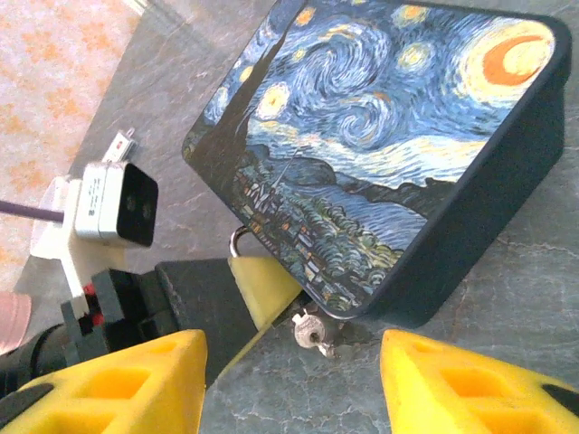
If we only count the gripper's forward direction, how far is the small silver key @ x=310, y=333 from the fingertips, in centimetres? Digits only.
6.7
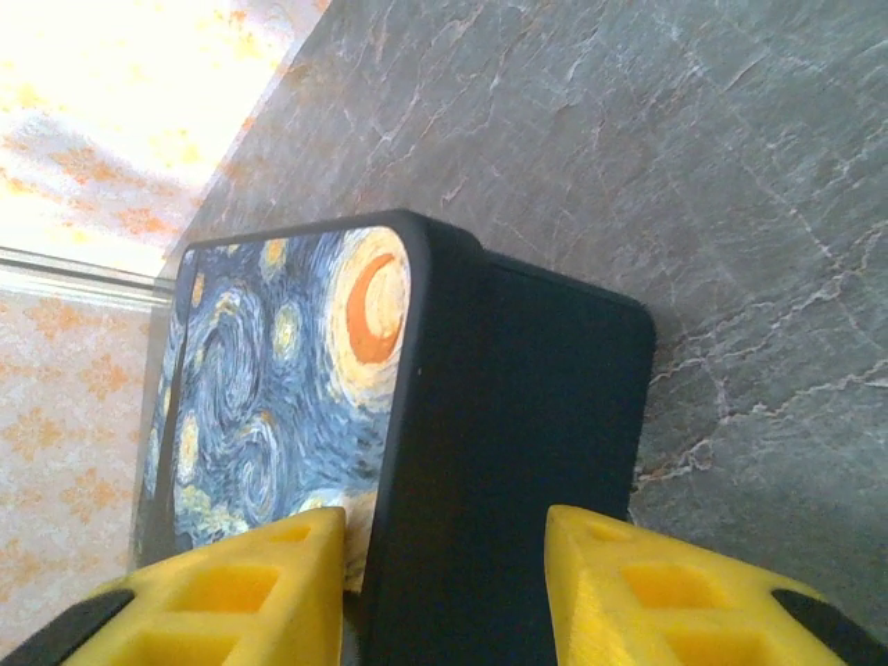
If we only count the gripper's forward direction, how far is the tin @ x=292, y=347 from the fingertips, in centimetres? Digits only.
4.0
